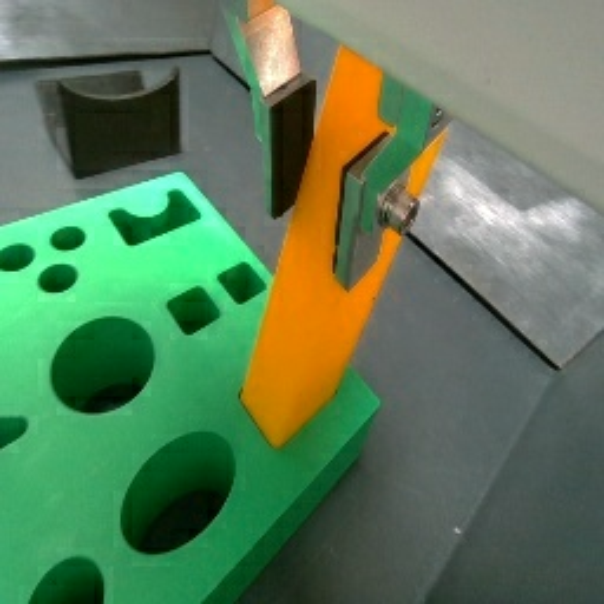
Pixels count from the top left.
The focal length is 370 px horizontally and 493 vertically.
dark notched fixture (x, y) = 119,119
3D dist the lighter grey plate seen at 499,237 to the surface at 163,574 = 0.383 m.
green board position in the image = 237,359
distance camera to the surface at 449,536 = 0.238 m.
